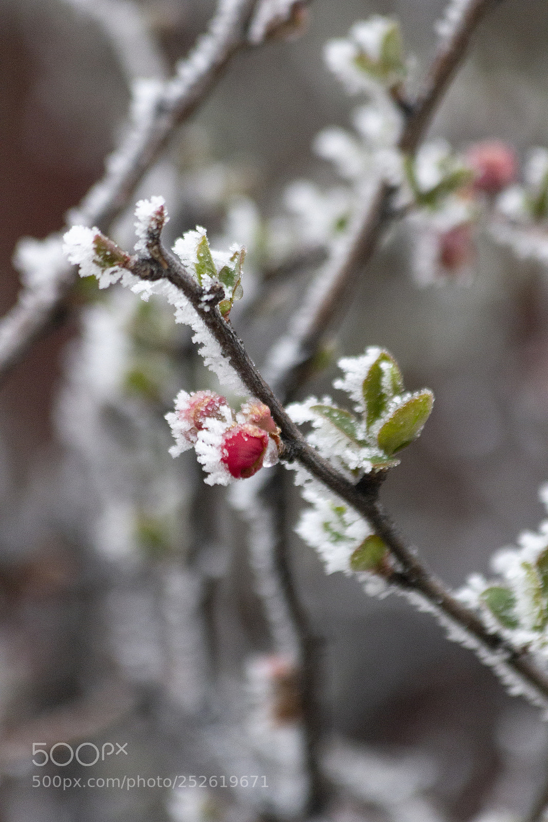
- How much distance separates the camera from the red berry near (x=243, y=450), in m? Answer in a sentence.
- The camera is 0.151 meters from the red berry near (x=243, y=450).
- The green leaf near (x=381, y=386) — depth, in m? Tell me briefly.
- Around 0.170 meters.
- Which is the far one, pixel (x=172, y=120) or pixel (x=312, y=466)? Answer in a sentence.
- Pixel (x=172, y=120) is deeper.
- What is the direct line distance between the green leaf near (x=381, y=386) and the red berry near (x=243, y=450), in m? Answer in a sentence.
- It's about 0.031 meters.
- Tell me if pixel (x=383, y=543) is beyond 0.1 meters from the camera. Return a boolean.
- True
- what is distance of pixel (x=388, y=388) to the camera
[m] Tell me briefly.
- Looks like 0.169 meters.
